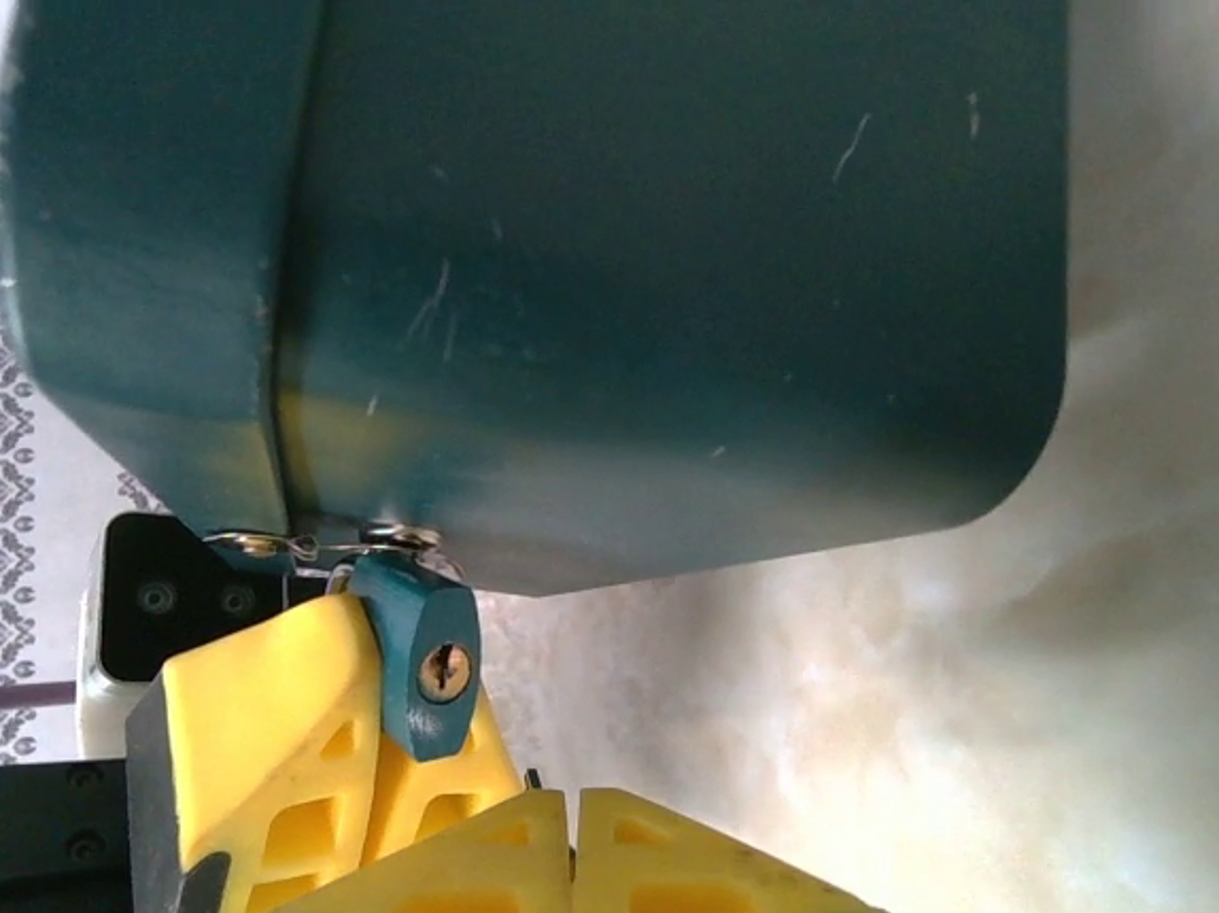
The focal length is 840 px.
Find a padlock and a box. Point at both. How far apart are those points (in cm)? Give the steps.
Padlock: pixel (423, 663), depth ≈ 11.5 cm
Box: pixel (657, 255), depth ≈ 5.7 cm
Offset in the image plane ≈ 4.6 cm
Depth offset = 11.5 - 5.7 = 5.8 cm
Total distance = √(offset in the image plane² + depth offset²) = √(4.6² + 5.8²) = 7.4 cm
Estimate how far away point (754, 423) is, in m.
0.063
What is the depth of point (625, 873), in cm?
7.1
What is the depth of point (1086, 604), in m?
0.096
